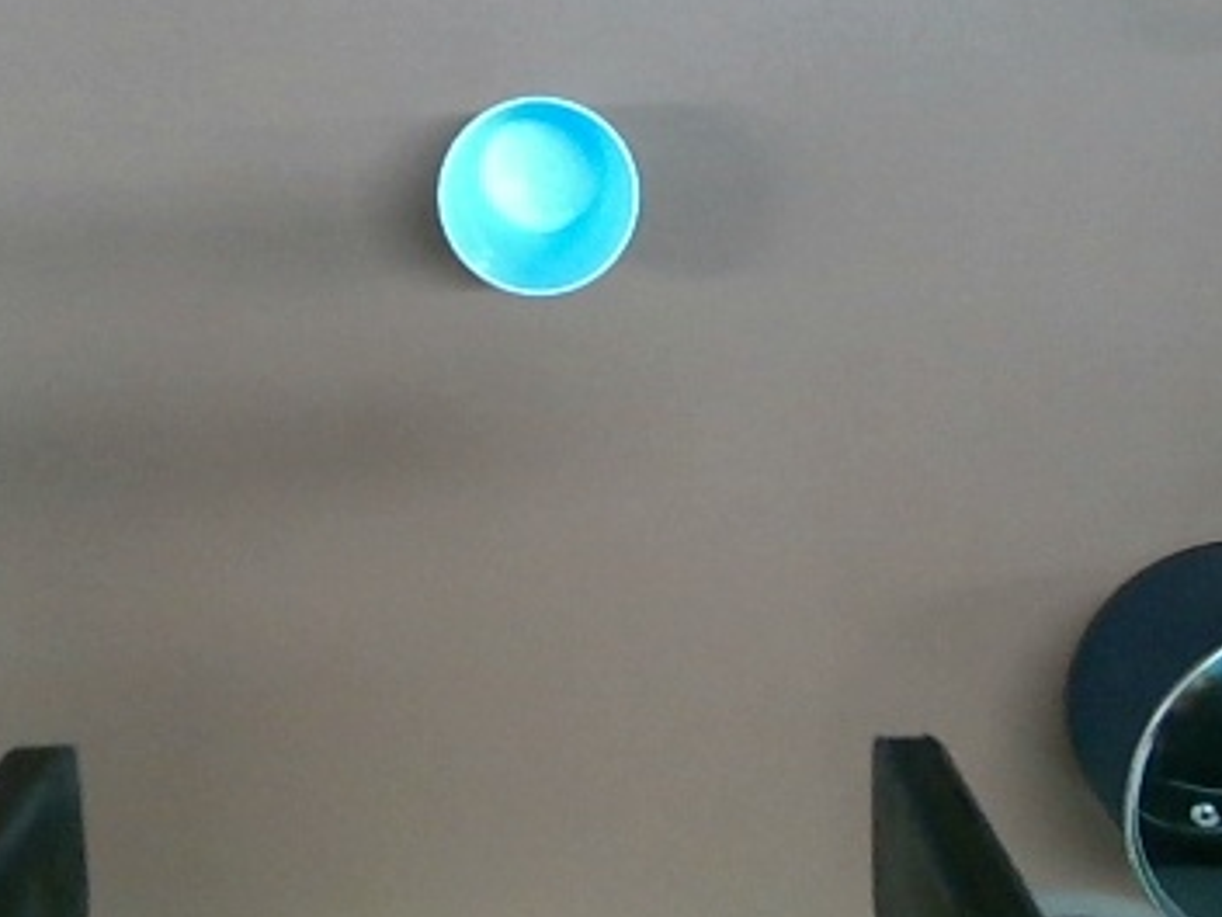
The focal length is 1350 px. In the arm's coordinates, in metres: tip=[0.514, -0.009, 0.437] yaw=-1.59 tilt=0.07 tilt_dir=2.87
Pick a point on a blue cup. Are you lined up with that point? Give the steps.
Blue cup: at (536, 178)
Spot straight below the gripper: (554, 223)
Error right in the image ~ -0.007 m
Error up in the image ~ 0.020 m
Image right, in the arm's axes = (cos(yaw), sin(yaw)) = (cos(-1.59), sin(-1.59)) = (-0.019, -1.000)
Image up, in the arm's axes = (-sin(yaw), cos(yaw)) = (1.000, -0.019)
Move = error right * image right + error up * image up = -0.007 * (-0.019, -1.000) + 0.020 * (1.000, -0.019) = (0.020, 0.007) m
Goal = tip + move = (0.514, -0.009) + (0.020, 0.007) = (0.534, -0.002) m
Length of the move = sqrt(0.020**2 + 0.007**2) = 0.021 m
Lined up (within 0.02 m)? 0.021 >= 0.02, so no
